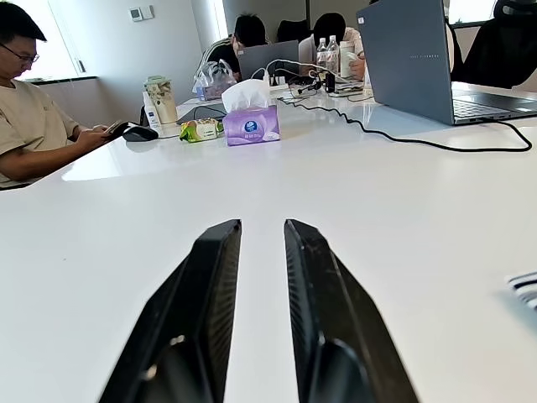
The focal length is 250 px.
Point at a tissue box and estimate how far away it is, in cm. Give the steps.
Pixel: (254, 125)
Edge pixels: (224, 129), (278, 122)
Size in the image = √((278 − 224)² + (129 − 122)²) = 54 px
True size ≈ 11.6 cm
Distance = focal length × true size / size in the image = 250 × 11.6 / 54 = 53.7 cm
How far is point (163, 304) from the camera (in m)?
0.06
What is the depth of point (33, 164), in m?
0.85
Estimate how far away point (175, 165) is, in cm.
50.4
